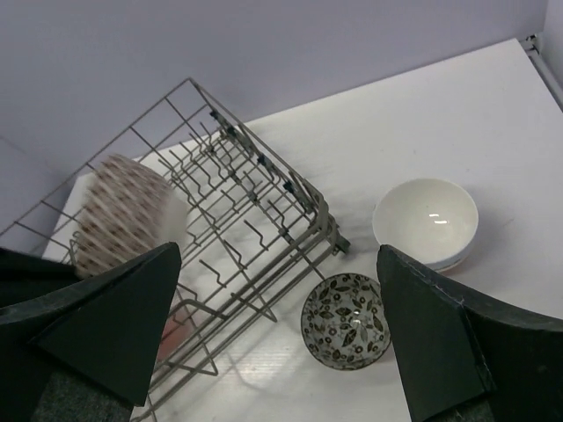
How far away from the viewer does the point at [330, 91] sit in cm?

71.5cm

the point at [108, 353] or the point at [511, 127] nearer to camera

the point at [108, 353]

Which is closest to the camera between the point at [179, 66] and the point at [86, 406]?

the point at [86, 406]

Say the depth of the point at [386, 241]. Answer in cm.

42.7cm

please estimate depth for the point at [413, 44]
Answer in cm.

62.6cm

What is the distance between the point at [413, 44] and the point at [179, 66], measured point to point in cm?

44.5cm

